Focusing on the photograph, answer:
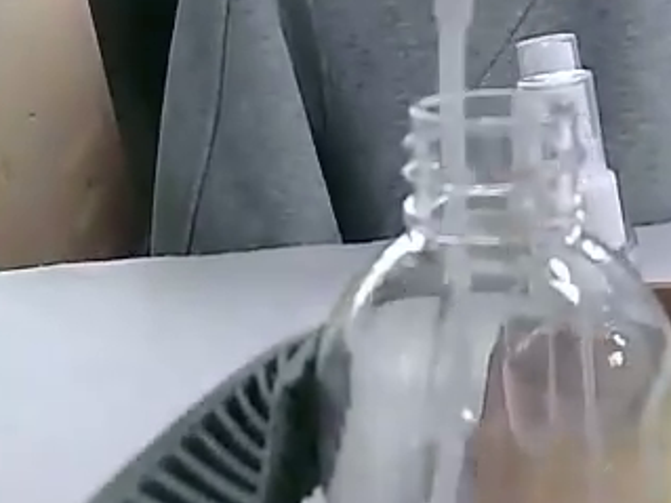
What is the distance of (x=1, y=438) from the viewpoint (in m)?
0.405

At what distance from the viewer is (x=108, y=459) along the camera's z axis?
38.0cm

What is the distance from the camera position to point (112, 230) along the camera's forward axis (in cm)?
152.2

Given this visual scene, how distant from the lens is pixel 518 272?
10.7 cm

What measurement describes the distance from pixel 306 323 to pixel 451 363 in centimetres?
34.4

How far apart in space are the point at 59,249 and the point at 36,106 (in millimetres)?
198

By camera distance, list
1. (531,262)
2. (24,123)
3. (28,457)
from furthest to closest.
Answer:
(24,123)
(28,457)
(531,262)

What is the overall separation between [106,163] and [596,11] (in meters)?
1.141

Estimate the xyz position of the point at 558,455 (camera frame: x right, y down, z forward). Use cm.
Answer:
(2.4, 2.2, 10.4)

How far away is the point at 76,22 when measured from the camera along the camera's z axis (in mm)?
1416

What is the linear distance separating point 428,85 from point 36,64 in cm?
92.4

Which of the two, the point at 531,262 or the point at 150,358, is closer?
the point at 531,262

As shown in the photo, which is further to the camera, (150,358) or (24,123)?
(24,123)

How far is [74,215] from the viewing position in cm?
140.1

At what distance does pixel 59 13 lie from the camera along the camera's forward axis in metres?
1.362

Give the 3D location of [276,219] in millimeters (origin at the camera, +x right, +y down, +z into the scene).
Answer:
(-33, -18, 550)

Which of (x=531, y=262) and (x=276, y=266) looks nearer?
(x=531, y=262)

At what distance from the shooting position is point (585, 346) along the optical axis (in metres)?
0.107

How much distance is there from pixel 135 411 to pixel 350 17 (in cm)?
22.7

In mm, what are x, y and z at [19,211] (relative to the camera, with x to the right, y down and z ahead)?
(-399, -53, 1267)

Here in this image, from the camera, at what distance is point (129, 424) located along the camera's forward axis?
40.0 centimetres

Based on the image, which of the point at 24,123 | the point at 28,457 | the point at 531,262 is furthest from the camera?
the point at 24,123
